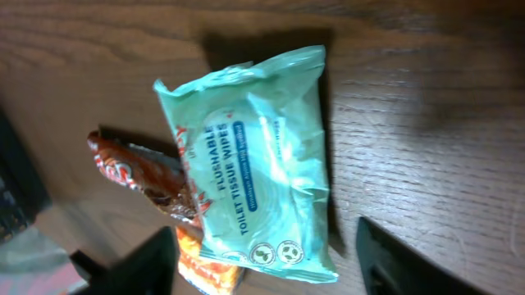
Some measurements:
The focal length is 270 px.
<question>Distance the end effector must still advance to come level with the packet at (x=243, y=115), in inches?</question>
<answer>1.5 inches.</answer>
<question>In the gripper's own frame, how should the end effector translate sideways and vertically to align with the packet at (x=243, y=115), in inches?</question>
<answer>Left 0.3 inches; up 1.4 inches.</answer>
